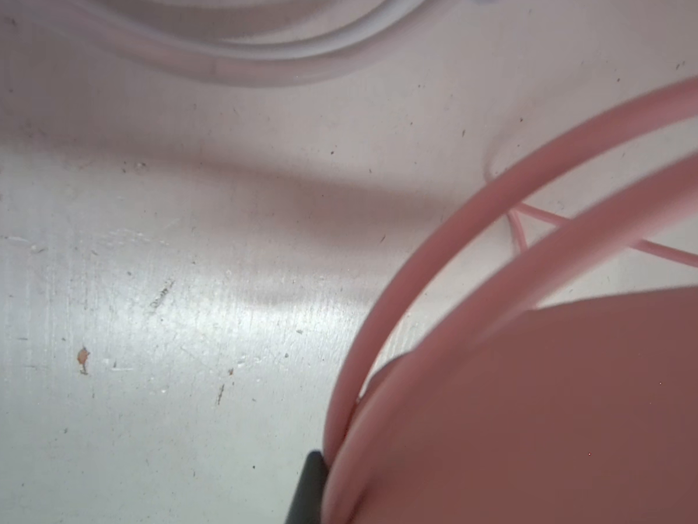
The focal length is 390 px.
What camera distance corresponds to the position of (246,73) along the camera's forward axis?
0.424 ft

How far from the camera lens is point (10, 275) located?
121mm

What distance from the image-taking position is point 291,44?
132 mm

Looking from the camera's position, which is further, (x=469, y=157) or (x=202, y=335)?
(x=469, y=157)

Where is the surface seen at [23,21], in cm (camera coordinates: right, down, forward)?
(-8.8, -6.0, 10.0)

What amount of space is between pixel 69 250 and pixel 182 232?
0.04 m

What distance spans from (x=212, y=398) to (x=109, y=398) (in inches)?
1.60

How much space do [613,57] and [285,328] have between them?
0.702 ft

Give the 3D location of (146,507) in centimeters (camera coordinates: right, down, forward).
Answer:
(-9.4, 10.6, 18.0)

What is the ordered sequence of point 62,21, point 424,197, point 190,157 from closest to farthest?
point 62,21
point 190,157
point 424,197

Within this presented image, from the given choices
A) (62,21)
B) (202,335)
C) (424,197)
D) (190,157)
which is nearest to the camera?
(62,21)

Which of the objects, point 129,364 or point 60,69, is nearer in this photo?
point 60,69

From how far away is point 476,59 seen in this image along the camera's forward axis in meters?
0.17

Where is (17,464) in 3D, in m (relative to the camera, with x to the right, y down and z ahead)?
(-0.126, 0.071, 0.144)

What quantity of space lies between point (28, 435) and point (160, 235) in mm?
86

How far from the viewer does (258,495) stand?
0.21m

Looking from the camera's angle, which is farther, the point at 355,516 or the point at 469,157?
the point at 469,157

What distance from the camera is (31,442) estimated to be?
14.4 cm

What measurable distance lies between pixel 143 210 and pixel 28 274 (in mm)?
40

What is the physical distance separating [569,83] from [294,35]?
148 mm

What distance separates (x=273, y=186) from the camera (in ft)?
0.49

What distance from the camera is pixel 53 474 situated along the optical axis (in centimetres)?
15.2

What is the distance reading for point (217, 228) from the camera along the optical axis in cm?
14.6
